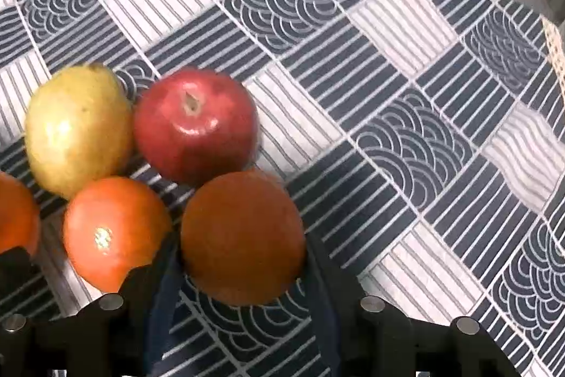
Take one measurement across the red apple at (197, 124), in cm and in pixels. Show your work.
Actual span ≈ 6.8 cm
Endpoints: (138, 147), (254, 103)
Span in pixels = sqrt((254 - 138)^2 + (147 - 103)^2) = 124 px
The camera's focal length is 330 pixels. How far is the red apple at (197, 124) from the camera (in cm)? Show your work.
Distance from the camera = focal length * actual span / span in pixels = 330 * 6.8 / 124 = 18.1 cm
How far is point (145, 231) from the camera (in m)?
0.150
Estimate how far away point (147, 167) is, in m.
0.214
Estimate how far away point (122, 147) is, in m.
0.184
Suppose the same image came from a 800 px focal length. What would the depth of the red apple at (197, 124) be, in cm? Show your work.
Distance from the camera = focal length * actual span / span in pixels = 800 * 6.8 / 124 = 43.9 cm
